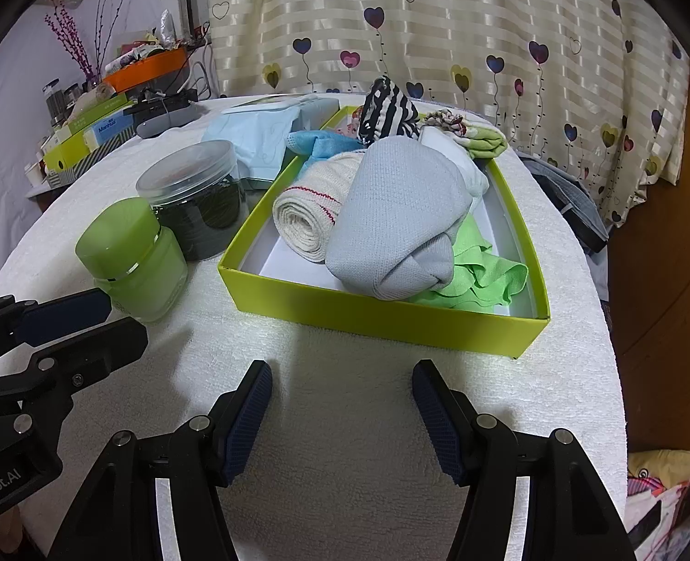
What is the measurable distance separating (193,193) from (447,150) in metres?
0.158

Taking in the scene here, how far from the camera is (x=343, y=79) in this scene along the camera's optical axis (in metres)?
0.593

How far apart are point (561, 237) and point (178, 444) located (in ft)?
0.919

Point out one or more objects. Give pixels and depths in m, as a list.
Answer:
- table (342, 447): 0.100 m
- lime-green box (388, 309): 0.112 m
- crumpled light green cloth (480, 272): 0.140 m
- rolled cream cloth (314, 212): 0.131 m
- bright blue cloth (319, 143): 0.167 m

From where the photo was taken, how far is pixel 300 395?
0.115 meters

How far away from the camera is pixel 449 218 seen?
0.362 feet

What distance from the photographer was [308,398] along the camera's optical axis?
0.375 feet

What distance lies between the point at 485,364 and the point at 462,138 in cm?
17.2

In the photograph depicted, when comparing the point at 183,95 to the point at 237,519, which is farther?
the point at 183,95

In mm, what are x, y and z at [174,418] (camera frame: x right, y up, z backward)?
(-80, -64, -104)

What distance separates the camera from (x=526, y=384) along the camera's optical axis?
0.113m

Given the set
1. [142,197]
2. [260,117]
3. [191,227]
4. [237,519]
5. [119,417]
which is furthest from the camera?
[260,117]

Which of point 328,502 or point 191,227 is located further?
point 191,227

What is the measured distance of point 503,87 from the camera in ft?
1.641

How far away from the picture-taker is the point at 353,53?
542mm

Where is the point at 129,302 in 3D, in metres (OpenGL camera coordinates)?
(-0.116, -0.010, -0.120)

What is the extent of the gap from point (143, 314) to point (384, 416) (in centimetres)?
13.9

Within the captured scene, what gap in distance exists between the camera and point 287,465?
3.71 inches
